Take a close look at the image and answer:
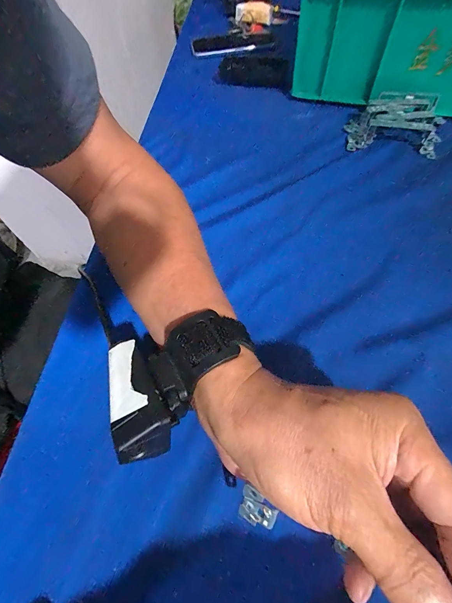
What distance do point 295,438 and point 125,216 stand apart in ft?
0.664

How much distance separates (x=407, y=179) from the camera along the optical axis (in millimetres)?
392

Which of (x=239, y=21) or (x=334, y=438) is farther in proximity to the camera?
(x=239, y=21)

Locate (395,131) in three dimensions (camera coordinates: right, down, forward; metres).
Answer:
(0.211, -0.211, 0.352)

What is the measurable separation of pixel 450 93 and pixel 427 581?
0.546 metres

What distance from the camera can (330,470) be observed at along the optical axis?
120mm

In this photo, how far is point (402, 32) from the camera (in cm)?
33.8

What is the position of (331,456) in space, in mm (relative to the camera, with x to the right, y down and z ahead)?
(45, 66, 123)

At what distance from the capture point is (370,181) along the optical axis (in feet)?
1.350

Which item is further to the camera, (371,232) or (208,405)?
(371,232)

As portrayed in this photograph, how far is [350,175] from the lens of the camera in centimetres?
41.6

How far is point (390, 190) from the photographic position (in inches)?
16.34

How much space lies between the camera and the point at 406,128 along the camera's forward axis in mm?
345

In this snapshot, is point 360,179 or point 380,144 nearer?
point 380,144

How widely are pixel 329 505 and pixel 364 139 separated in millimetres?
403

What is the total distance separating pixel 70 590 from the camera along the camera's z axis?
0.165m

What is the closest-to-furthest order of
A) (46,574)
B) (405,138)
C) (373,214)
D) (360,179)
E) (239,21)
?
(46,574) < (405,138) < (360,179) < (373,214) < (239,21)

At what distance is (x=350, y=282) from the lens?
0.575 m

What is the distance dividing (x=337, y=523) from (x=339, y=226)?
479 mm

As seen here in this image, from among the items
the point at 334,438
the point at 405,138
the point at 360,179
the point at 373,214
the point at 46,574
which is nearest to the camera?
the point at 334,438

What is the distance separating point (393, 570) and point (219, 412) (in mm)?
90

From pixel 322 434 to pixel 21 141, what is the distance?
0.822ft

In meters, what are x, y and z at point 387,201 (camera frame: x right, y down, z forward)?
(0.244, -0.151, 0.431)
